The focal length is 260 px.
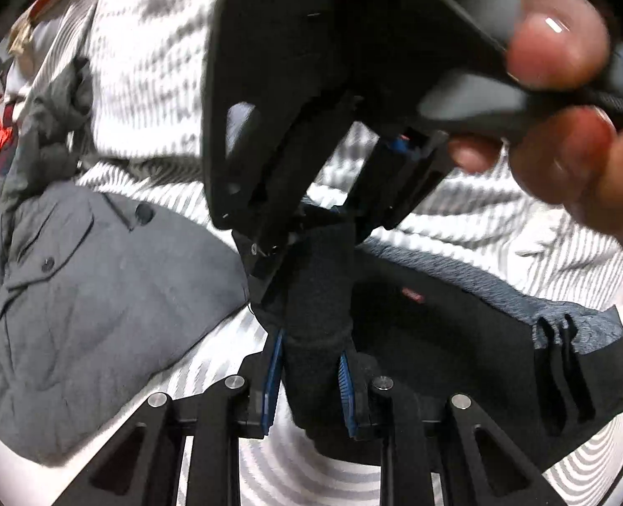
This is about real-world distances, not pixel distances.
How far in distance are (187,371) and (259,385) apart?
0.378 ft

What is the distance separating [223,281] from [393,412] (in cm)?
17.4

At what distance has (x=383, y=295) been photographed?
0.631 feet

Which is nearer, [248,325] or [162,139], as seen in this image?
[248,325]

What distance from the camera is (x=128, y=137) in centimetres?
27.3

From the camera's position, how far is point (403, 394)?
69mm

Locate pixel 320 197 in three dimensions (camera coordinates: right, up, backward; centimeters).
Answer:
(1.0, 5.9, -26.5)

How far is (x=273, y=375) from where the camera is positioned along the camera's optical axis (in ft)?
0.279

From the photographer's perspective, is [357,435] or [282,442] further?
[282,442]

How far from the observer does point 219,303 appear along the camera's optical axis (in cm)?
19.2

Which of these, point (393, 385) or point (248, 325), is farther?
point (248, 325)

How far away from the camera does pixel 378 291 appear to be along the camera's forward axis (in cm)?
19.4

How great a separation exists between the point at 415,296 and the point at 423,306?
0.033 feet

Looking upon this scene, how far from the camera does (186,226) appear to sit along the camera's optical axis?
0.744ft

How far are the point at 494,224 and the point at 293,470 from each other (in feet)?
0.942

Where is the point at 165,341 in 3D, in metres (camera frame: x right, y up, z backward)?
(-0.110, -0.066, -0.162)

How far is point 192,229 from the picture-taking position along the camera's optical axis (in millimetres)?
227
